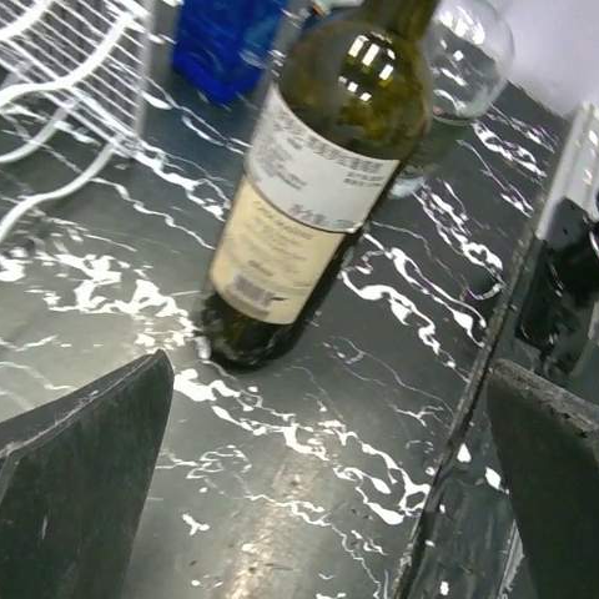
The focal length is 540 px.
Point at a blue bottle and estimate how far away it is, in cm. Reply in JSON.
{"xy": [227, 28], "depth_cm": 40.7}
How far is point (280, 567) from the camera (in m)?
0.325
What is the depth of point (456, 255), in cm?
49.2
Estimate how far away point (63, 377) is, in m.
0.322
